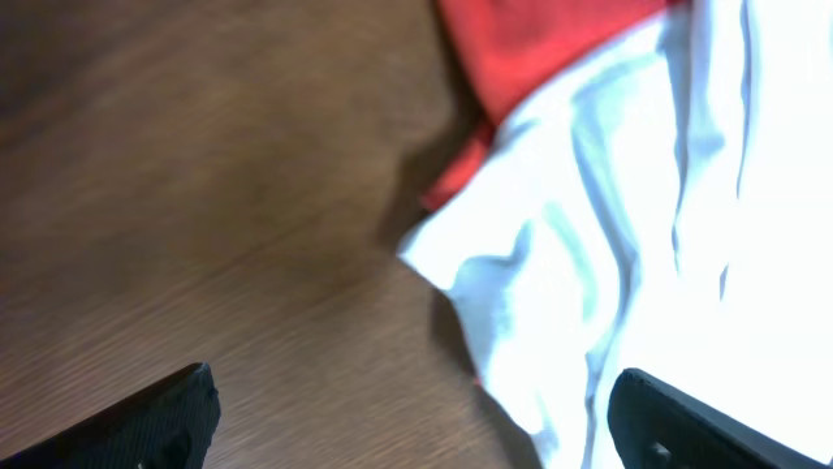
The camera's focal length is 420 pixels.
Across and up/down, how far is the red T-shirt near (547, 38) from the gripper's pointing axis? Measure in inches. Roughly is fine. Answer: right by 2 and up by 3
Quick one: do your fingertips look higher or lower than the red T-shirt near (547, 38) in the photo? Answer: lower
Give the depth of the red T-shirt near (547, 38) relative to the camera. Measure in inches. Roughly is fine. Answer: 6
